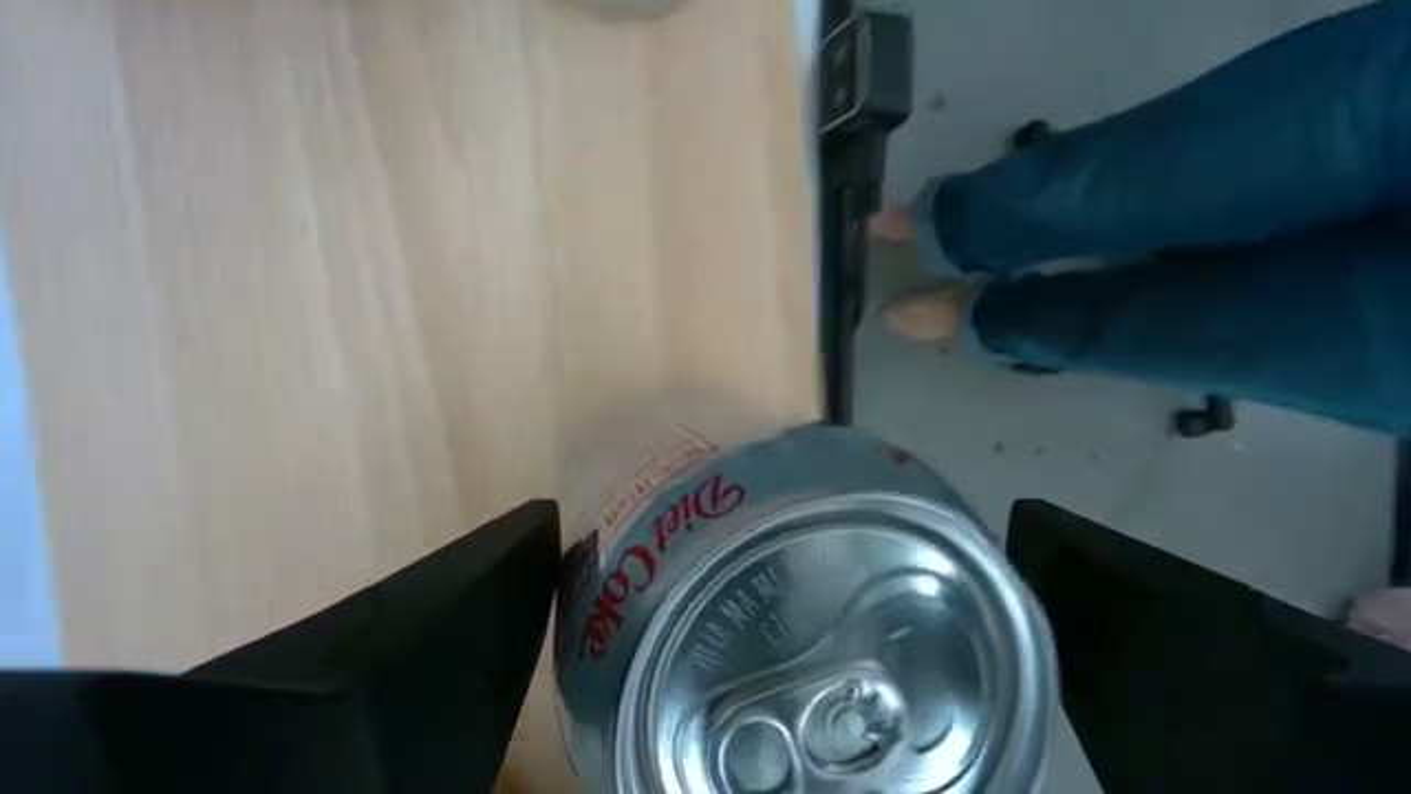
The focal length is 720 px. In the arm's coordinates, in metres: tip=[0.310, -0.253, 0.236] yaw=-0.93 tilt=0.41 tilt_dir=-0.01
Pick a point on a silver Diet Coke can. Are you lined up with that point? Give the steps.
Silver Diet Coke can: at (794, 642)
Where the gripper would land: (777, 528)
Error right in the image ≈ -0.007 m (measured in the arm's xy plane; from this camera angle, the point appears right of the landing spot)
Error up in the image ≈ -0.009 m
Image right, in the arm's axes = (cos(yaw), sin(yaw)) = (cos(-0.93), sin(-0.93)) = (0.598, -0.802)
Image up, in the arm's axes = (-sin(yaw), cos(yaw)) = (0.802, 0.598)
Move = error right * image right + error up * image up = -0.007 * (0.598, -0.802) + (-0.009) * (0.802, 0.598) = (-0.011, 0.000) m
New position = tip + move = (0.310, -0.253) + (-0.011, 0.000) = (0.299, -0.253) m
Length of the move = sqrt((-0.011)^2 + 0.000^2) = 0.011 m
Lined up (within 0.02 m)? 0.011 < 0.02, so yes
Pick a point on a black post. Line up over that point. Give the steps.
Black post: at (849, 221)
Where the gripper would land: (777, 528)
Error right in the image ≈ 0.118 m
Error up in the image ≈ 0.103 m
Image right, in the arm's axes = (cos(yaw), sin(yaw)) = (cos(-0.93), sin(-0.93)) = (0.598, -0.802)
Image up, in the arm's axes = (-sin(yaw), cos(yaw)) = (0.802, 0.598)
Move = error right * image right + error up * image up = 0.118 * (0.598, -0.802) + 0.103 * (0.802, 0.598) = (0.153, -0.033) m
New position = tip + move = (0.310, -0.253) + (0.153, -0.033) = (0.463, -0.286) m
Length of the move = sqrt(0.153^2 + (-0.033)^2) = 0.157 m
Already lined up (within 0.02 m)? 0.157 >= 0.02, so no
